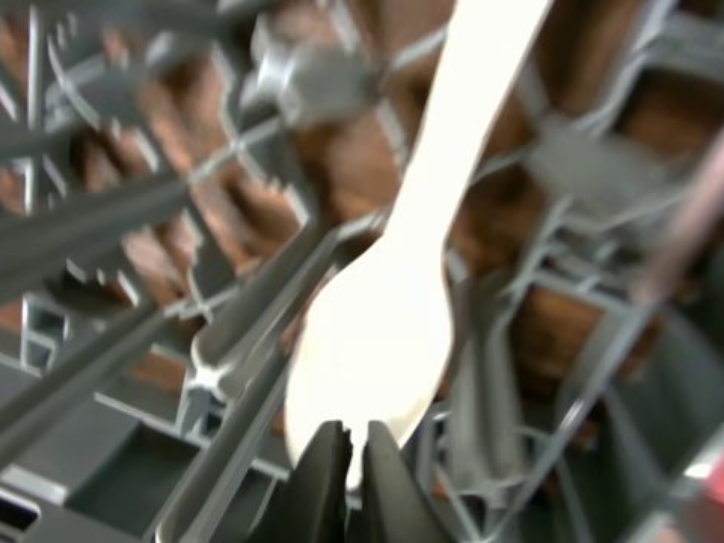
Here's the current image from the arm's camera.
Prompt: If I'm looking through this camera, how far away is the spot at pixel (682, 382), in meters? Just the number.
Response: 0.131

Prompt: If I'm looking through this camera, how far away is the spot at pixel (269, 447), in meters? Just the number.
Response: 0.212

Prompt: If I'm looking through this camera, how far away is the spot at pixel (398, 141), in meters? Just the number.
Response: 0.154

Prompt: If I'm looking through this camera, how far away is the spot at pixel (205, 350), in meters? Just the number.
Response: 0.093

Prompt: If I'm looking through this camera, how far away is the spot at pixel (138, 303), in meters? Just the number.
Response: 0.181

